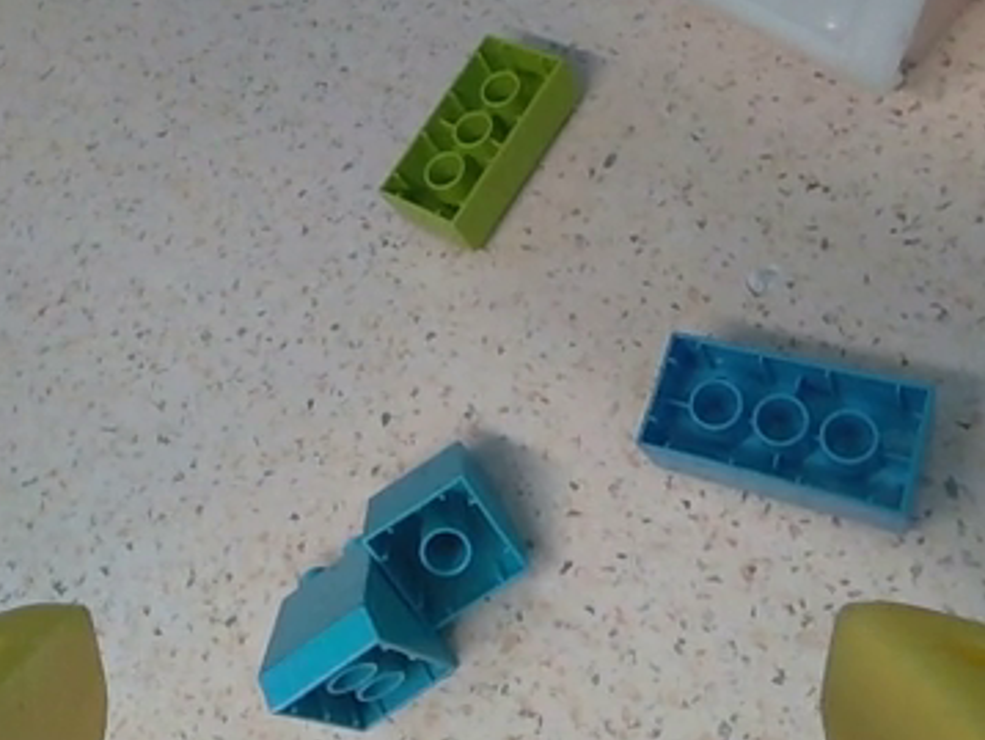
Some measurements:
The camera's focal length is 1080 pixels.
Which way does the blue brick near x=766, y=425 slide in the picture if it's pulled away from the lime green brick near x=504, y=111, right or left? Right
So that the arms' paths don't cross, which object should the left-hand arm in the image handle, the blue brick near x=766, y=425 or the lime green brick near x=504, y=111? The lime green brick
